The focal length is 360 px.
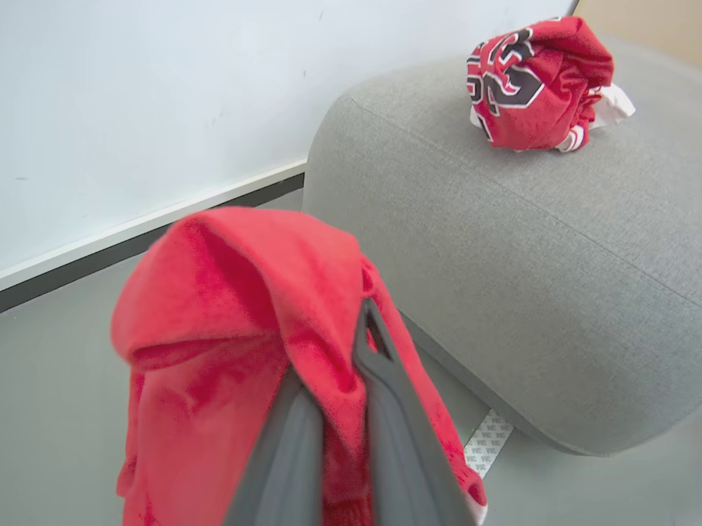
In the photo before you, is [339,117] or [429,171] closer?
[429,171]

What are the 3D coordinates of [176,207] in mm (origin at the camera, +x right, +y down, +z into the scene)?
(-316, -101, 635)

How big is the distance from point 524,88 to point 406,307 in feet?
0.96

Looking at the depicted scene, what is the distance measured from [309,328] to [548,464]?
60.1cm

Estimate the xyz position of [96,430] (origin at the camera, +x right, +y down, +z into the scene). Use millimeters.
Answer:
(-325, 214, 421)

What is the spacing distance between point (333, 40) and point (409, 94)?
0.32m

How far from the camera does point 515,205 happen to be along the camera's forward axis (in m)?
0.37

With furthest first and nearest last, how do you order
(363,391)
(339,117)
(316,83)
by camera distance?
(316,83) → (339,117) → (363,391)

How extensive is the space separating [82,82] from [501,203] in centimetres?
52.4

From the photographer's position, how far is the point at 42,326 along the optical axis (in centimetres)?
50.2

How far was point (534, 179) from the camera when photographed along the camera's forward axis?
37.2cm

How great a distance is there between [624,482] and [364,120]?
2.117 ft

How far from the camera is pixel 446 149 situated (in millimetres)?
407

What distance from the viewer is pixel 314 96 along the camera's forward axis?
0.72 metres

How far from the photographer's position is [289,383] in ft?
0.24

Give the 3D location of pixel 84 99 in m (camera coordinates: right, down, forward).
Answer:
(-0.344, -0.213, 0.443)

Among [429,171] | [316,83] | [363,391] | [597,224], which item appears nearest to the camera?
[363,391]

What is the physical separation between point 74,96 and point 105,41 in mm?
79

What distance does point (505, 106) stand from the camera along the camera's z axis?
0.32 meters

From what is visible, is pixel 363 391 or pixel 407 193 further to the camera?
pixel 407 193

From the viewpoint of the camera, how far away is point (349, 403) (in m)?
0.07

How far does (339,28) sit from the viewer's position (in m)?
0.67

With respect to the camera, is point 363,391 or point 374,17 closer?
point 363,391
